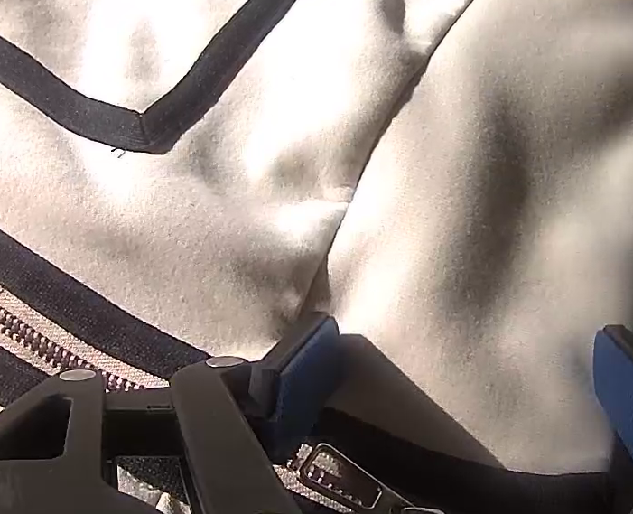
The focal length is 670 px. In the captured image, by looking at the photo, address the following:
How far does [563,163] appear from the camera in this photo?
0.616 feet

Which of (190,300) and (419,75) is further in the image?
(419,75)

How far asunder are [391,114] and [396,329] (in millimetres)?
64

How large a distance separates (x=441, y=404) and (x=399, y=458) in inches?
0.65

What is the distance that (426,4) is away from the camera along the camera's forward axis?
21.4 cm

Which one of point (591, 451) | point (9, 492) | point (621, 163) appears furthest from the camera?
point (621, 163)

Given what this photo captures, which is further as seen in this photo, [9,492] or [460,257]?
[460,257]

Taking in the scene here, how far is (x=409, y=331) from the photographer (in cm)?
16.3

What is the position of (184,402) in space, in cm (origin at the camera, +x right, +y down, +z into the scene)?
(-2.0, 2.2, 10.0)

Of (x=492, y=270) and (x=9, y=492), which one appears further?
(x=492, y=270)

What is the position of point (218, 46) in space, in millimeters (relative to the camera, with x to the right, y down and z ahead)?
(-34, -66, 211)

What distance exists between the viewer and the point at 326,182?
184mm

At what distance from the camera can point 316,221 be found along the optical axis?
178 mm

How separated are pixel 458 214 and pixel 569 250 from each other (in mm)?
33

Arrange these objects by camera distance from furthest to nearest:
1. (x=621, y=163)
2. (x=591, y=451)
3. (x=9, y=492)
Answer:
1. (x=621, y=163)
2. (x=591, y=451)
3. (x=9, y=492)

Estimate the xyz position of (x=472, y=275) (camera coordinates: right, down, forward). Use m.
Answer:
(0.039, 0.005, 0.169)

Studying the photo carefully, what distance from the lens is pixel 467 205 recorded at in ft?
0.573

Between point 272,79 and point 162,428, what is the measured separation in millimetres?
129

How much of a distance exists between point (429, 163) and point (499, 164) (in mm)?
21

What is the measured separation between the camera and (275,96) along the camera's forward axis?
0.650 ft

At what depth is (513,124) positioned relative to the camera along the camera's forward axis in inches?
7.48

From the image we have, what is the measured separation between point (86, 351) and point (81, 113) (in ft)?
0.253

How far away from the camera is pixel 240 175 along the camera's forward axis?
0.186 meters
